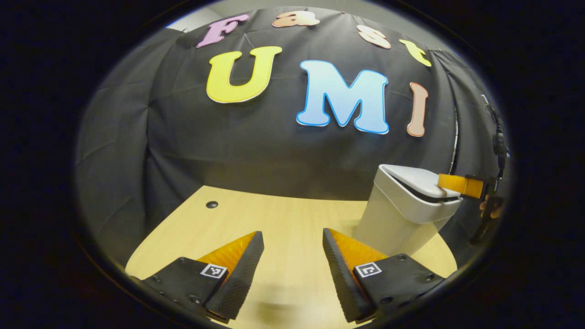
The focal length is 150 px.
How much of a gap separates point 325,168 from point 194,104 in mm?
693

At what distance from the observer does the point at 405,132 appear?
507 mm

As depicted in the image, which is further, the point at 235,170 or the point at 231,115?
the point at 235,170

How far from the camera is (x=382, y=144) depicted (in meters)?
0.564

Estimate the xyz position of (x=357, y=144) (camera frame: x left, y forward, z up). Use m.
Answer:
(-0.276, 0.572, 0.123)

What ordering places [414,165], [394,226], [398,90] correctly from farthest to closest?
[414,165] > [398,90] > [394,226]

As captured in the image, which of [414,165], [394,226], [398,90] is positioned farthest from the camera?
[414,165]

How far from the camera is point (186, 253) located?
28.4 cm

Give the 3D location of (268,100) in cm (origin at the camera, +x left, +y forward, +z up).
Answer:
(9.5, 51.0, 30.8)

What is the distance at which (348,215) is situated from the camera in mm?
572

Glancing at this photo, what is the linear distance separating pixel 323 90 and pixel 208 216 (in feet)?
2.359

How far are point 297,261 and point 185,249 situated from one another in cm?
35.5

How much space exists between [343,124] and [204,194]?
73.2cm

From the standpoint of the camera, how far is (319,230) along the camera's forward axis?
488 mm

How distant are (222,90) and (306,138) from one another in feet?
1.420

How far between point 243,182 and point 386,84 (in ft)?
2.792

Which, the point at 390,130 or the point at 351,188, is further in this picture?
the point at 351,188

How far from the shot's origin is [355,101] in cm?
49.6

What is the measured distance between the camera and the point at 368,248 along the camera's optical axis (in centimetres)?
9.2

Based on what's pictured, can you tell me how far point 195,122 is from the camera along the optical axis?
53.4 centimetres

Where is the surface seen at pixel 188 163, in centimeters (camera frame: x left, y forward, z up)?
(53.8, 61.5, 3.6)

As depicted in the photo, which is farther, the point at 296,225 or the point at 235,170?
the point at 235,170

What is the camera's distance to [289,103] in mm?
515
